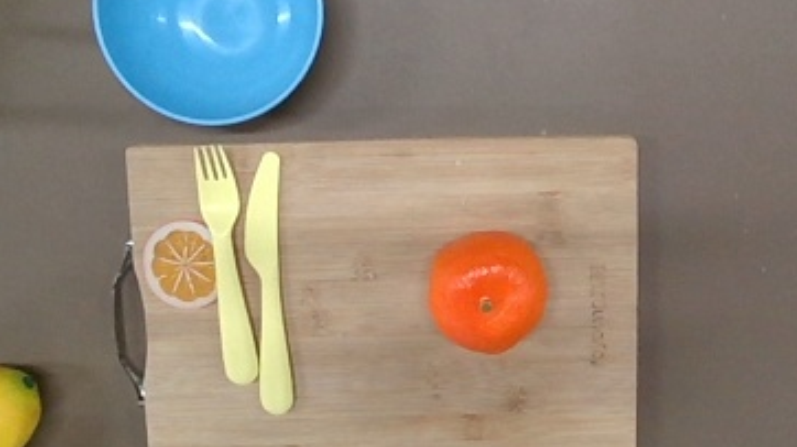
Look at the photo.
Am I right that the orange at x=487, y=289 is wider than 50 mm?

Yes

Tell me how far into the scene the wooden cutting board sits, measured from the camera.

About 570 mm

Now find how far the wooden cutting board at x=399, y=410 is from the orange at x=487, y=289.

About 129 mm

